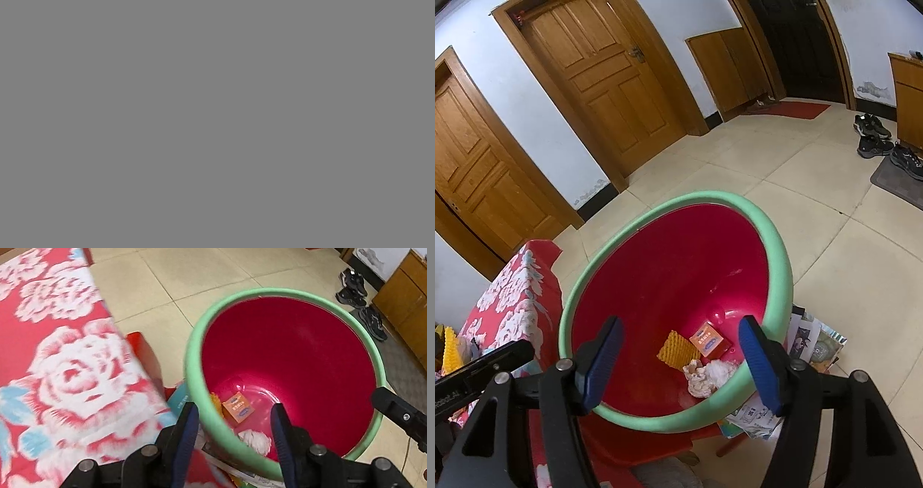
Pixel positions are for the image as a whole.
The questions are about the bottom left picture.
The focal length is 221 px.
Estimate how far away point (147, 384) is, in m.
0.147
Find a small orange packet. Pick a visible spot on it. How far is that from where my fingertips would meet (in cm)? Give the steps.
Where the fingertips would meet: at (236, 409), depth ≈ 13.1 cm
Small orange packet: at (238, 406), depth ≈ 40.4 cm
Ahead = object depth − fingertip depth = 40.4 − 13.1 = 27.3 cm
Right of the fingertips ≈ 0.3 cm
Down from the fingertips ≈ 6.8 cm
Distance = √(ahead² + right² + down²) = √(27.3² + 0.3² + 6.8²) = 28.1 cm
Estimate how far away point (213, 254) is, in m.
1.280
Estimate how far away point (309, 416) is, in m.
0.396
